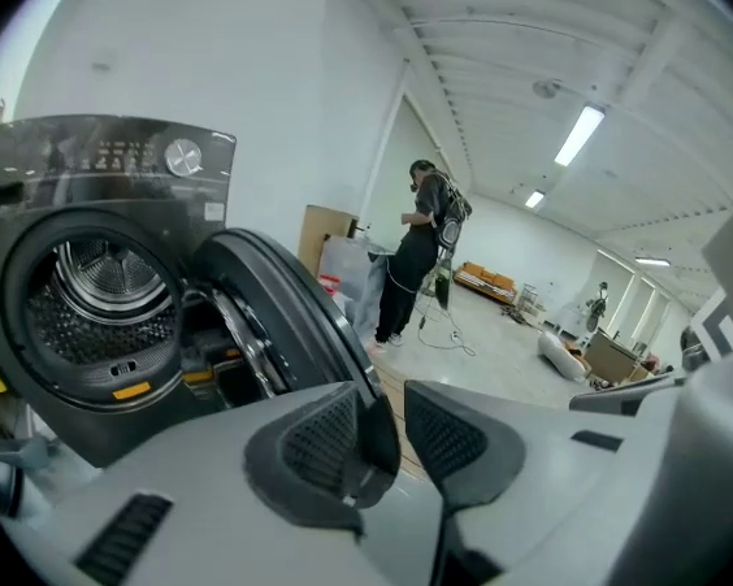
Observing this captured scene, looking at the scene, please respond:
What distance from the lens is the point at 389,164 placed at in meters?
1.890

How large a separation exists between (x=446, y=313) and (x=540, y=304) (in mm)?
3502

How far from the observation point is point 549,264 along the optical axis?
3814 mm

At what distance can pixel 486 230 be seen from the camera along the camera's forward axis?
4663 mm

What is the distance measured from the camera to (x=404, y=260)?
130.5 centimetres

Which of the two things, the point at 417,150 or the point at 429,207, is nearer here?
the point at 429,207

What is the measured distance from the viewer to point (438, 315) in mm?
2853

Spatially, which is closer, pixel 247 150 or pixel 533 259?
pixel 247 150

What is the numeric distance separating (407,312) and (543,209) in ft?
15.863

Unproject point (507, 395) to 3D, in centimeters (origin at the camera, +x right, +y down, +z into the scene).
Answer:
(130.5, 98.1, 146.5)

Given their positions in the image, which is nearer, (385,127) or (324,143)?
(324,143)

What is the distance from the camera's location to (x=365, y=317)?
5.286ft

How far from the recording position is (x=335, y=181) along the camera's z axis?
142.7 cm

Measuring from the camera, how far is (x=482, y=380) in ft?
5.305

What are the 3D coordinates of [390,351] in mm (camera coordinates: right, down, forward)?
(212, 527, 1712)

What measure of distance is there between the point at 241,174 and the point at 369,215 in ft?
4.262

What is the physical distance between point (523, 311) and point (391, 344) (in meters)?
4.425

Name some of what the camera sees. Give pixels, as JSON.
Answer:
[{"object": "drum", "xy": [100, 280]}]
